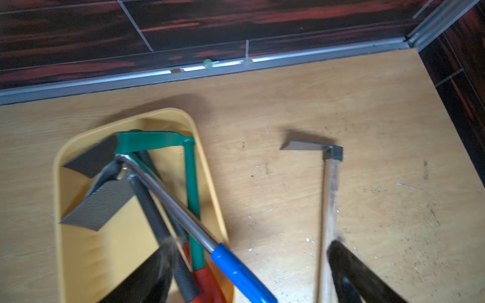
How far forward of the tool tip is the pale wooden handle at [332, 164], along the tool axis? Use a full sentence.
The forward offset of the pale wooden handle at [332, 164] from the gripper's fingertips along the gripper's axis is 24.5 centimeters.
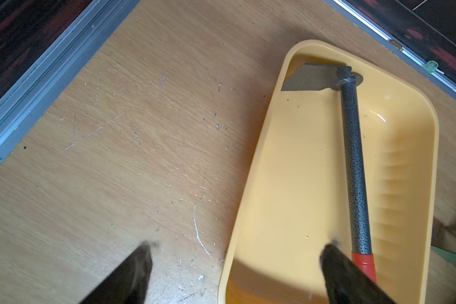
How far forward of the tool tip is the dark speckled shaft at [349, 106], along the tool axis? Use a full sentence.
The forward offset of the dark speckled shaft at [349, 106] from the gripper's fingertips along the gripper's axis is 22.2 centimeters.
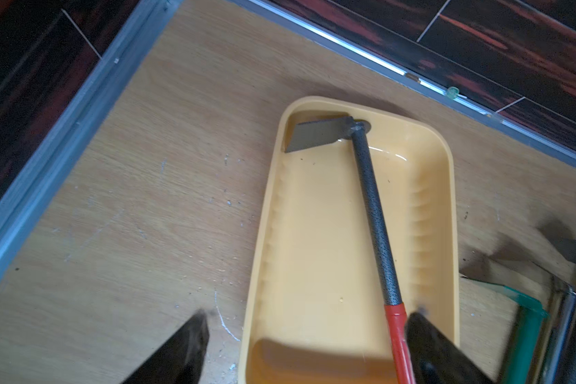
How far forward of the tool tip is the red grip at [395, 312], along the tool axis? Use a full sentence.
The forward offset of the red grip at [395, 312] from the gripper's fingertips along the gripper's axis is 12.7 centimeters.
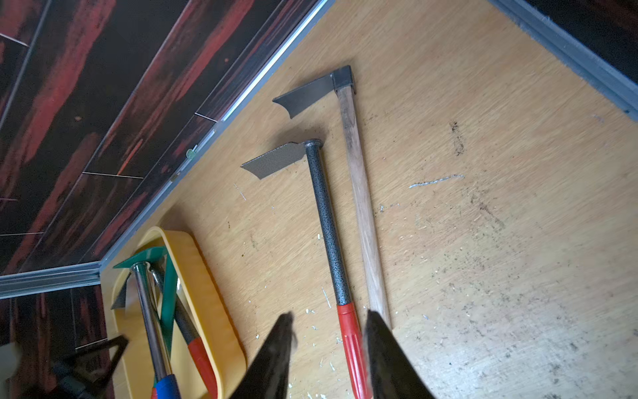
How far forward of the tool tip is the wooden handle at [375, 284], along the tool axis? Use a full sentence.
The forward offset of the wooden handle at [375, 284] from the gripper's fingertips along the gripper's axis is 15.6 centimeters.
